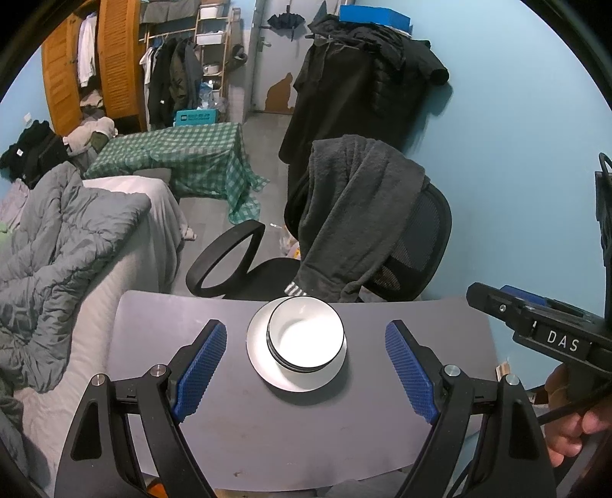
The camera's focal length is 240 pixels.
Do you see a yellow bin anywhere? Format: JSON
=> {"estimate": false}
Does the photo show a white plate? Format: JSON
=> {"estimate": true}
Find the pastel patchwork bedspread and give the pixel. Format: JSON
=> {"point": null}
Which is at a greater distance from the camera, point [153, 325] or the office chair seen at [413, 245]? Format: JSON
=> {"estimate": "office chair seen at [413, 245]"}
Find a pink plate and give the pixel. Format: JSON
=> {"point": null}
